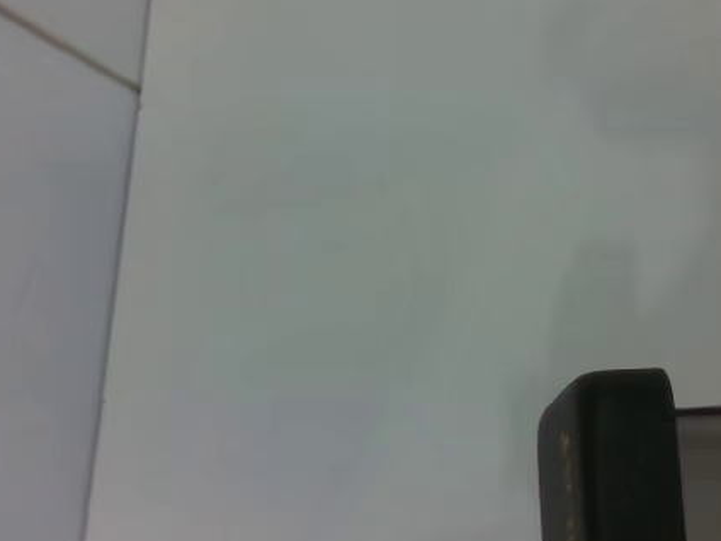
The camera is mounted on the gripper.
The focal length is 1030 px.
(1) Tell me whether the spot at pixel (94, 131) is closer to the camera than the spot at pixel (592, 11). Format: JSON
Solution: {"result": false}
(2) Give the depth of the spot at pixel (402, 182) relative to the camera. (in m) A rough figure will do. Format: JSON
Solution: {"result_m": 0.40}
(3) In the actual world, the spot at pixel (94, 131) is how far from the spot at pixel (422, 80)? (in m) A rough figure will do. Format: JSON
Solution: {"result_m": 0.14}
